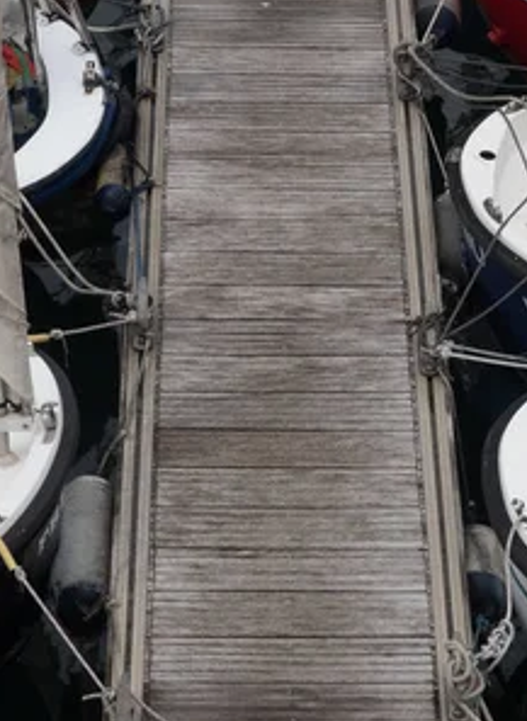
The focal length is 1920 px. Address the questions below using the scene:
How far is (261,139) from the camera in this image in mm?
15474

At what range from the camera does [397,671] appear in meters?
11.5

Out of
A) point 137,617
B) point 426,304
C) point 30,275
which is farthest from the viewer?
point 30,275

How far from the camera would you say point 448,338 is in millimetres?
13598

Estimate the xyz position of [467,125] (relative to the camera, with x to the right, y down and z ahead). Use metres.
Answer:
(1.97, -2.27, 18.63)

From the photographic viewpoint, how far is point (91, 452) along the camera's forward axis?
1368 centimetres

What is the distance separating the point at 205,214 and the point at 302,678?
14.9ft

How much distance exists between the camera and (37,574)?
12219mm

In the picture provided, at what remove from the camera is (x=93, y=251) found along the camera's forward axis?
1669 centimetres

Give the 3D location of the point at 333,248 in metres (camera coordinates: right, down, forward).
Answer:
(0.53, -0.84, 14.47)

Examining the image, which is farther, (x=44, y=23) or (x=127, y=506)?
(x=44, y=23)

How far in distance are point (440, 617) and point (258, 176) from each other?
4681 millimetres

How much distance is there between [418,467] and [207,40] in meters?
5.31

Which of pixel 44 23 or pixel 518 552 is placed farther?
pixel 44 23

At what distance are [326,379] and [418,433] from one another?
0.82 meters

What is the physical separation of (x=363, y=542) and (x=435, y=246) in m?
3.30

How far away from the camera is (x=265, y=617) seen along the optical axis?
11.7 metres

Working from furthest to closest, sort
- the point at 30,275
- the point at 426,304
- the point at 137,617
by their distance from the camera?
the point at 30,275 → the point at 426,304 → the point at 137,617

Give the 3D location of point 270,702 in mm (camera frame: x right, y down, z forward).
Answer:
(43, 2023, 11269)

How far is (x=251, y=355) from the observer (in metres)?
13.6

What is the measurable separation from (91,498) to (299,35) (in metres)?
5.76

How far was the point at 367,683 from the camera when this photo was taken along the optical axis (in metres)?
11.4

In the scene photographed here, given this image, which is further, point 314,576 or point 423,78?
point 423,78
